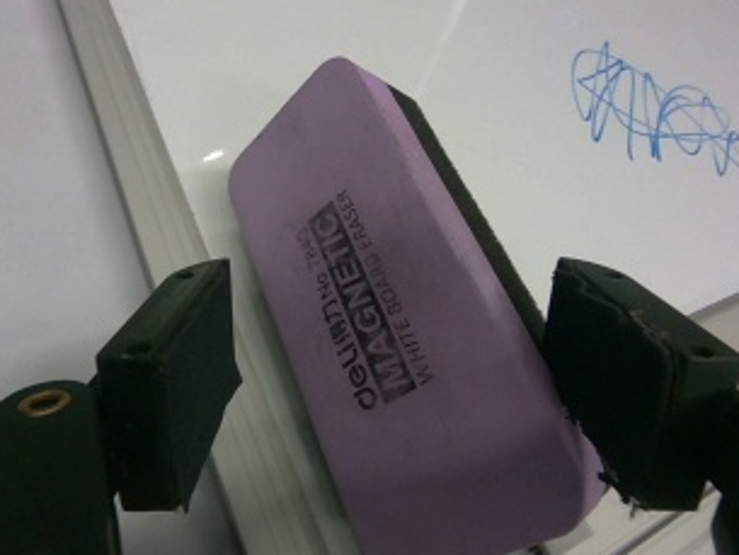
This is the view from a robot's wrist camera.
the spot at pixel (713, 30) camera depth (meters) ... 0.345
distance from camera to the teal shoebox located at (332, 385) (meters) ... can't see any teal shoebox
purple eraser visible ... YES
